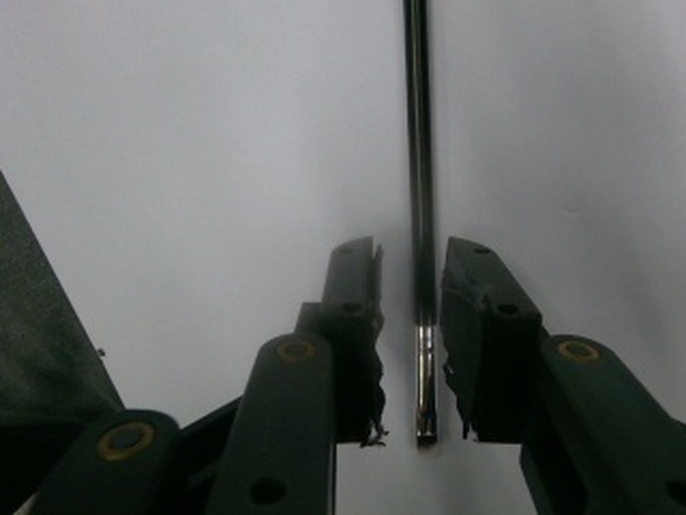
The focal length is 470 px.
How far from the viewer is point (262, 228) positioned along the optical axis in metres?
0.125

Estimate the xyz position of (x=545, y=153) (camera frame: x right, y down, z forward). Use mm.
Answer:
(51, -26, 116)

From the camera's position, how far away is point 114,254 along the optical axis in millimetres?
131

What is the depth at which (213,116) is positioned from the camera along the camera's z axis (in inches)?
4.87

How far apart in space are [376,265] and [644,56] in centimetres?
8.4

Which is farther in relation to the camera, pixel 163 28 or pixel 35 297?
pixel 35 297

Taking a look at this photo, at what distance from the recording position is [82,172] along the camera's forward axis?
0.129 meters

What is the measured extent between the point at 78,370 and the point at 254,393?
192 mm

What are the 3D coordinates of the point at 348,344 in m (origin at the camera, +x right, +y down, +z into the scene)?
(0.001, 0.014, 0.078)

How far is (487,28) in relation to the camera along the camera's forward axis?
114 mm

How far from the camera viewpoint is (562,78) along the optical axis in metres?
0.113

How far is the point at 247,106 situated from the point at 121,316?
0.068 metres

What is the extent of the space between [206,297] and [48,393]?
150 millimetres

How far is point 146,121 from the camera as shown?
0.412 feet

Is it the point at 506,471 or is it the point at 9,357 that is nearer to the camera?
the point at 506,471

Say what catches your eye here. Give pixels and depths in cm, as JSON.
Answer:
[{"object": "thin dark rod", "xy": [419, 162], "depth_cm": 11.7}]

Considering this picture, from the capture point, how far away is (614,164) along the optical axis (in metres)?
0.114

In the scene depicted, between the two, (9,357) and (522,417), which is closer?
(522,417)
